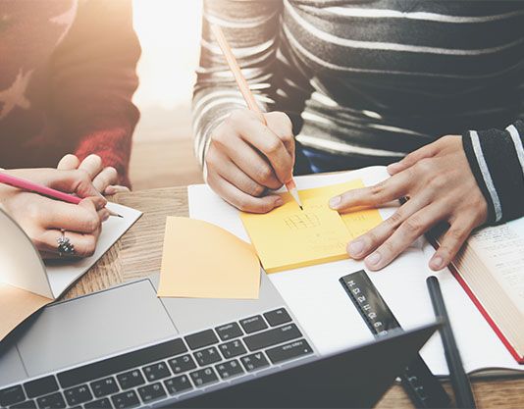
Q: How wide is the pencil at (248, 95) where the fingers would close on it?
A: 0.8cm
Q: Determine the physical width of the black pen at (450, 348).
A: 0.9cm
Q: how long the pencil at (248, 95) is?
A: 18.0cm
B: 36.8cm
A: A: 18.0cm
Q: From the image, estimate how long the keyboard key at (121, 363) really is.
A: 3.7cm
B: 8.8cm
C: 5.7cm
D: 13.6cm
A: B: 8.8cm
Q: From this vantage point, how far off is the black pen at (450, 348)?
A: 24.7cm
B: 16.6cm
C: 36.8cm
D: 54.8cm
A: D: 54.8cm
Q: Of the two, the keyboard key at (121, 363) and the yellow sticky note at (307, 230), which is closest to the camera?
A: the keyboard key
B: the yellow sticky note
A: A: the keyboard key
